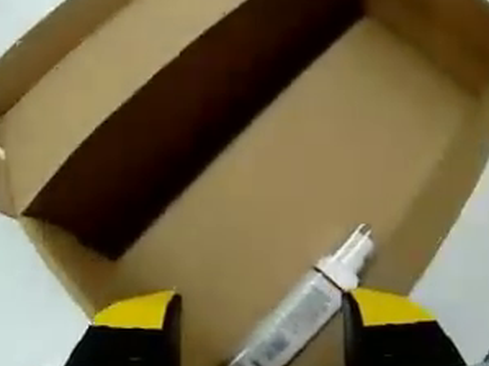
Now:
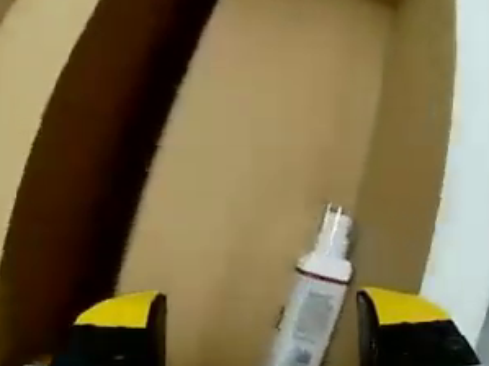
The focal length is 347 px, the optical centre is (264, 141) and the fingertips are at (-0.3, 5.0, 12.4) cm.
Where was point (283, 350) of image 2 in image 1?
[265, 332]
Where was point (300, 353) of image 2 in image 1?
[278, 339]
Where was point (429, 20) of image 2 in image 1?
out of view
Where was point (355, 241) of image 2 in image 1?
[370, 265]
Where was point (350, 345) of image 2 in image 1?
[334, 345]
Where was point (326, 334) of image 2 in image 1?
[311, 329]
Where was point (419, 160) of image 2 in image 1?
[440, 214]
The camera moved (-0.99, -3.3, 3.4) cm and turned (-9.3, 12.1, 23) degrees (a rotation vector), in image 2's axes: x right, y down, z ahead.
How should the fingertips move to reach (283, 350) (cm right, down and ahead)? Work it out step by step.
Same point in image 1: (265, 332)
Lens distortion: too large to triangulate
Depth by eye ≈ 15.6 cm
Right of the camera ≈ 1.0 cm
Down from the camera ≈ 10.8 cm
From the fingertips = (right, down, depth) − fingertips = (1.0, 10.8, 15.6) − (-0.3, 5.0, 12.4) = (1.3, 5.8, 3.2) cm
Would closing now pinch that exact spot? no
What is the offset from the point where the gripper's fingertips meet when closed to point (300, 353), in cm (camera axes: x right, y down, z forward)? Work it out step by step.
Same point in image 1: (278, 339)
Lens distortion: too large to triangulate
Depth by eye ≈ 15.5 cm
Right of the camera ≈ 1.9 cm
Down from the camera ≈ 11.0 cm
From the fingertips = (right, down, depth) − fingertips = (1.9, 11.0, 15.5) − (-0.3, 5.0, 12.4) = (2.2, 6.0, 3.1) cm
Would closing now pinch that exact spot? no
